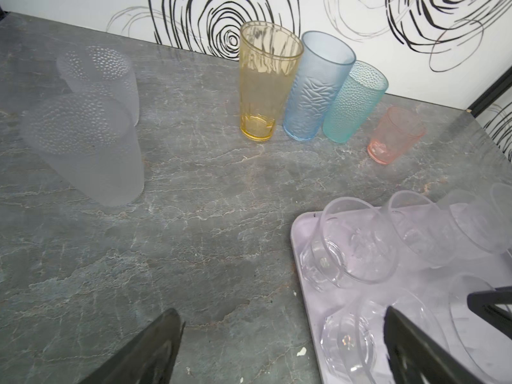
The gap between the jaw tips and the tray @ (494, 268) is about 441 mm.
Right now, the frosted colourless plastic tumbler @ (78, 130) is 277 mm from the gripper tips.
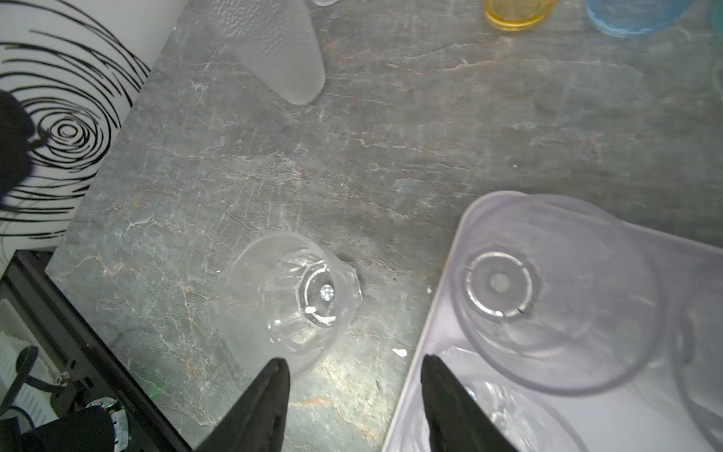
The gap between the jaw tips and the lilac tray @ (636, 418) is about 211 mm.
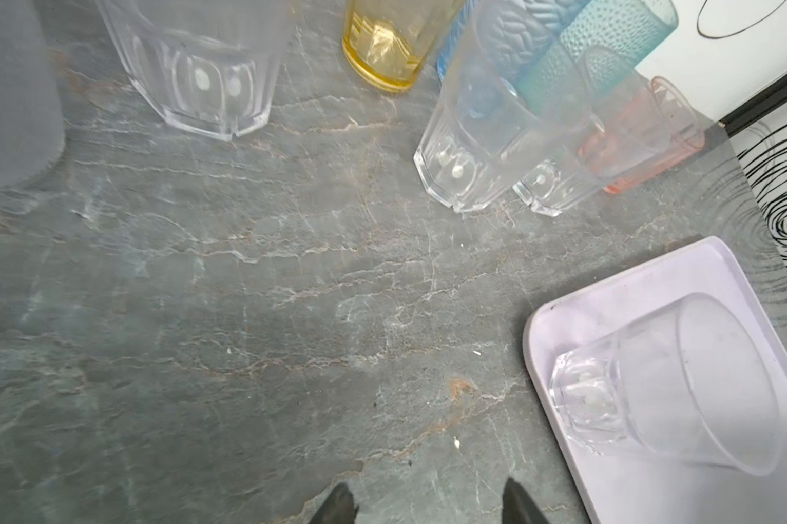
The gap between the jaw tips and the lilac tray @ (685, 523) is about 268 mm.
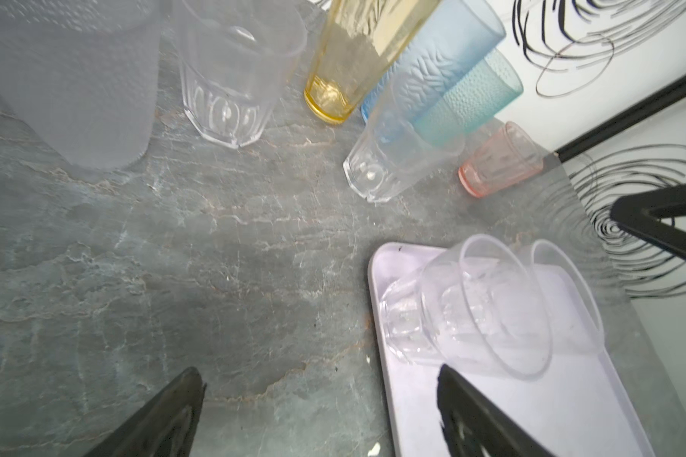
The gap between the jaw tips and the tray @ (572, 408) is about 375 mm.
